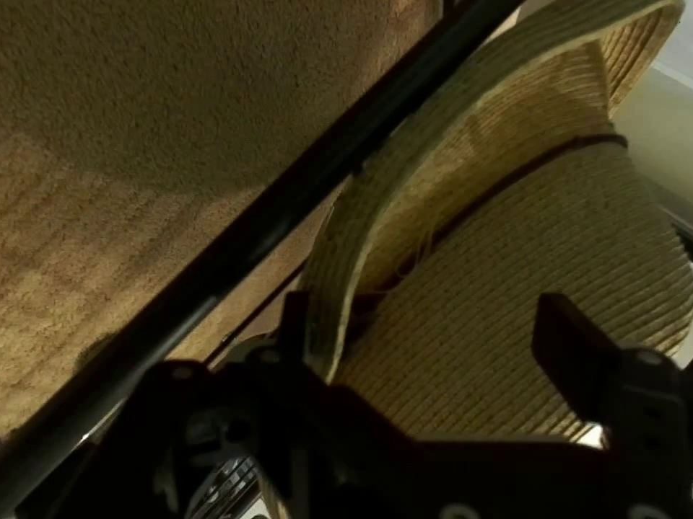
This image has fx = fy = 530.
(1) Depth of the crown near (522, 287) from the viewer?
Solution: 20.3 cm
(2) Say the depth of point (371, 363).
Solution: 21.8 cm
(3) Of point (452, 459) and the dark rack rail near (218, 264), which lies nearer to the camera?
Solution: Point (452, 459)
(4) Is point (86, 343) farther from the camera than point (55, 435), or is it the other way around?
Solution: Point (86, 343)
